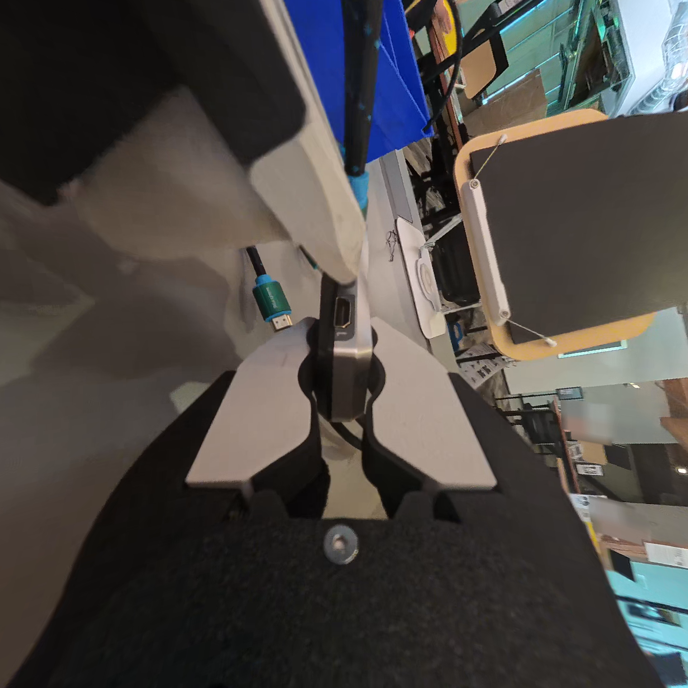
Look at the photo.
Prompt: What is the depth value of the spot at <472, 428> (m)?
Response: 0.075 m

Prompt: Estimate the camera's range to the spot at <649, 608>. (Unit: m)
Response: 4.001 m

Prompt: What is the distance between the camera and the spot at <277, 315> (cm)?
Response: 19.0 cm

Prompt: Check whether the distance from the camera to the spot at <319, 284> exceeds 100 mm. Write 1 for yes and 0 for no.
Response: 1

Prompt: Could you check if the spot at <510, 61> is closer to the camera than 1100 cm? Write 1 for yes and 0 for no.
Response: 1

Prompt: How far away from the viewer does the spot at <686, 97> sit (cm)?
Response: 373.6 cm

